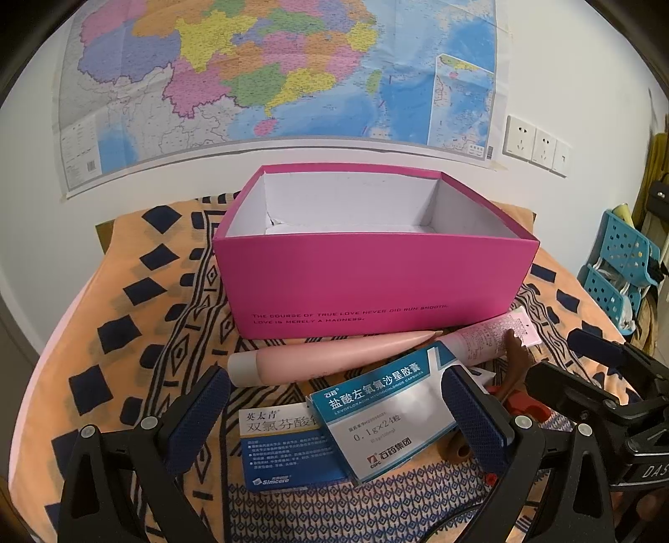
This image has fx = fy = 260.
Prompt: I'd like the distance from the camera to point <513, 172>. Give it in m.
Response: 0.405 meters

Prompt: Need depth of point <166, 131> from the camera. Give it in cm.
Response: 30.1 centimeters

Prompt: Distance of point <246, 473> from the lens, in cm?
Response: 12.2 centimeters

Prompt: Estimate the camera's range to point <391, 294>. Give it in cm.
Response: 20.7 centimeters

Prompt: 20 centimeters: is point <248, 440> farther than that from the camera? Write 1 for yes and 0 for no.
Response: 0

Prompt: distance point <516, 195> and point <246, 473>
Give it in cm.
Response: 64.8 centimeters

